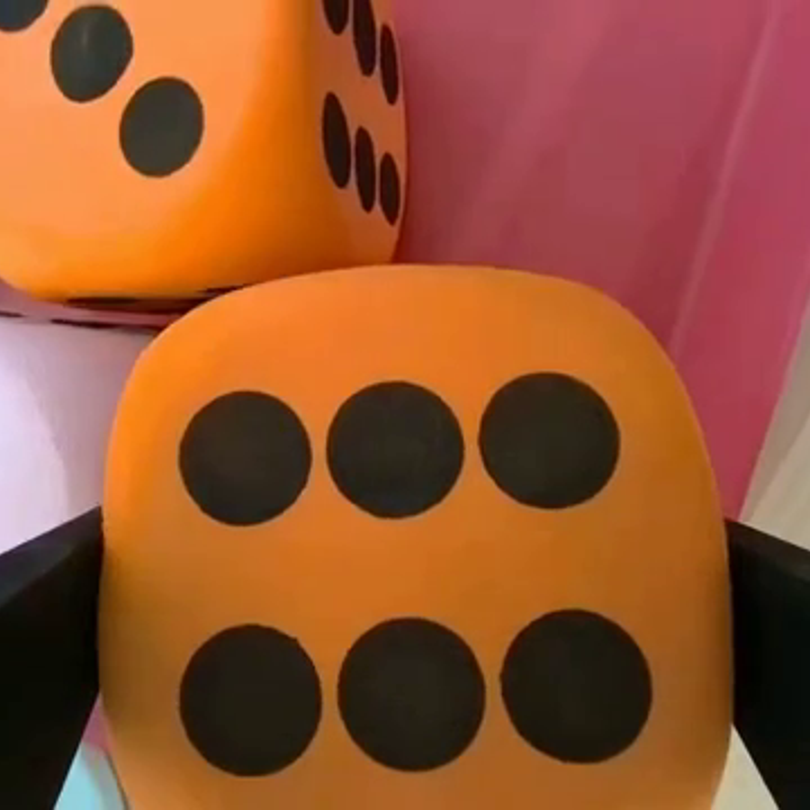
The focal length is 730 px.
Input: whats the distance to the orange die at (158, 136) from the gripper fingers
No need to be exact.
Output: 3 inches, roughly.
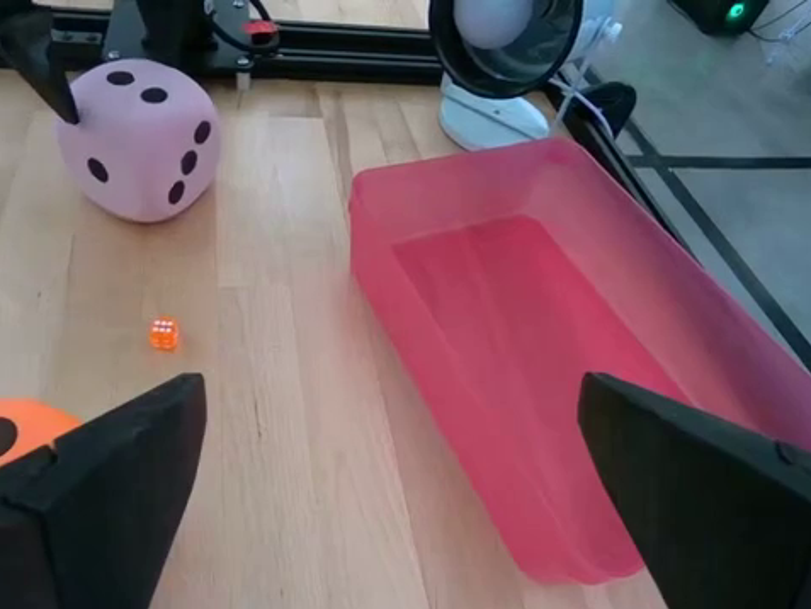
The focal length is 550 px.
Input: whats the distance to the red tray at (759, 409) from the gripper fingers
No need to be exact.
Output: 13 inches, roughly.
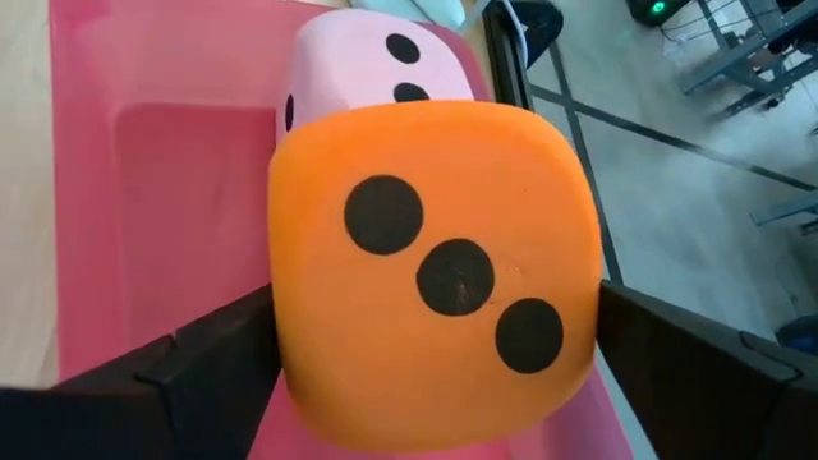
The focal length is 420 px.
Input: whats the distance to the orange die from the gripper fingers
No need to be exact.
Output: 1 inch, roughly.
